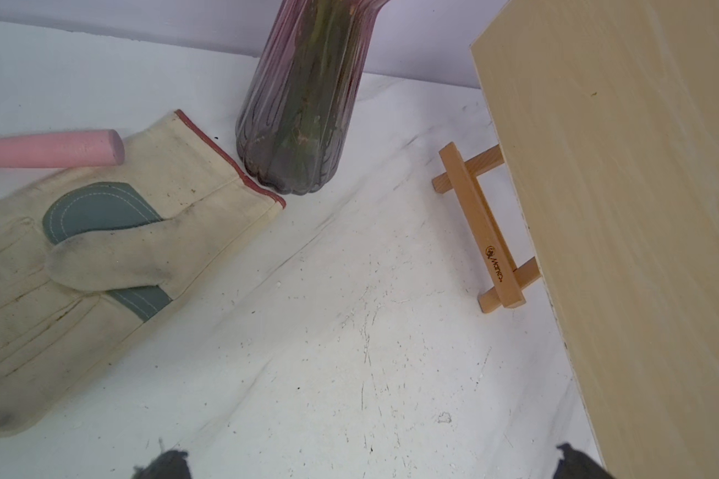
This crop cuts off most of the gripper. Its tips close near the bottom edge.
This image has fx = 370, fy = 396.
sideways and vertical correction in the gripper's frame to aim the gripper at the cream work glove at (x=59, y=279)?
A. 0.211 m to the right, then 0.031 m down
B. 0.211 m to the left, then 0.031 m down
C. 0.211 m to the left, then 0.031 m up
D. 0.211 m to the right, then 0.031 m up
B
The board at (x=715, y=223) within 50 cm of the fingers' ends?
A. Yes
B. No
A
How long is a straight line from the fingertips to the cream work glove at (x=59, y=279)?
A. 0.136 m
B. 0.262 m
B
